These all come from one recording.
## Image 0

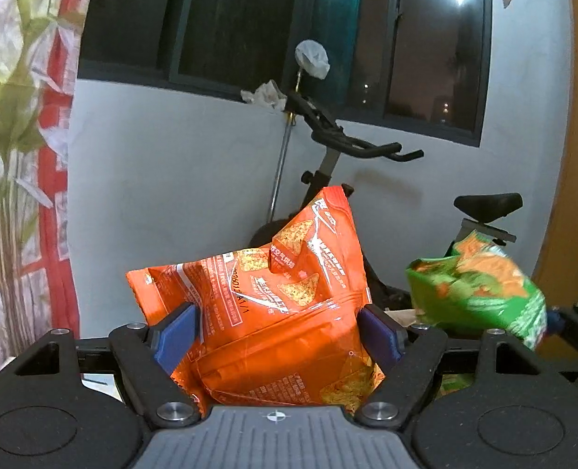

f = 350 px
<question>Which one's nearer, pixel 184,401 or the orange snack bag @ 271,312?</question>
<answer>pixel 184,401</answer>
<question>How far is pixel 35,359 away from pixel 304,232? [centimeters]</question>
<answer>~11.4cm</answer>
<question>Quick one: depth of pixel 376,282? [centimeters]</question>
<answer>~119.6cm</answer>
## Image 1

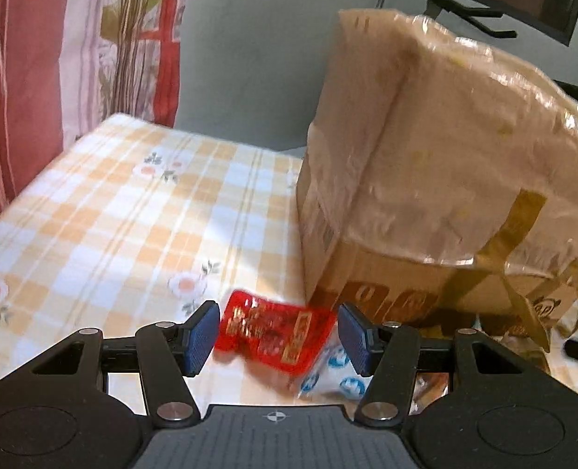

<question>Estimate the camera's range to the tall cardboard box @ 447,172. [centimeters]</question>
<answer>~18.3cm</answer>
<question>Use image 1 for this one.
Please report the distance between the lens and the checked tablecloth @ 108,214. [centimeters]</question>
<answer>~30.3cm</answer>
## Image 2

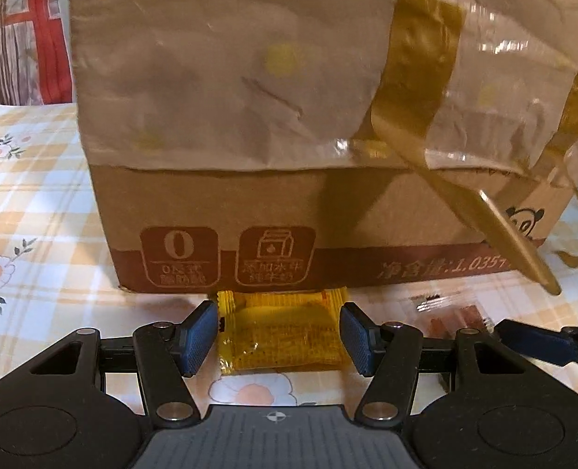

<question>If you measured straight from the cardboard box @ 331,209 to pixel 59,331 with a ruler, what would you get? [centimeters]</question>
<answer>~15.0cm</answer>
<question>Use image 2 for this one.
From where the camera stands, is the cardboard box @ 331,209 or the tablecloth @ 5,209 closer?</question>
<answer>the cardboard box</answer>
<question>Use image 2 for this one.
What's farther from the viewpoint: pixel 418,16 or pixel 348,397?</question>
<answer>pixel 348,397</answer>
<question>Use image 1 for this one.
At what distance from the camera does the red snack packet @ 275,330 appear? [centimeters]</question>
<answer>~24.0cm</answer>
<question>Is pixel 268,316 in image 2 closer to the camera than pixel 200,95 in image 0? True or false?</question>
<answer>true</answer>
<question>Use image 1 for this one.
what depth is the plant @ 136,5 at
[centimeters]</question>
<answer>~43.1cm</answer>
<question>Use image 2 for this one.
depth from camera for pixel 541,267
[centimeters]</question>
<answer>~11.2cm</answer>
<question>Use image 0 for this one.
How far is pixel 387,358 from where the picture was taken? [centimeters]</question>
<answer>~10.9cm</answer>
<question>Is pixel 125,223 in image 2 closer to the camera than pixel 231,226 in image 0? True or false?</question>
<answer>true</answer>
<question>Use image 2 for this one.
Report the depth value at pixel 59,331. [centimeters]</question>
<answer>~14.8cm</answer>
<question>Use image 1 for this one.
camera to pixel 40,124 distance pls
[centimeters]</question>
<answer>~33.4cm</answer>
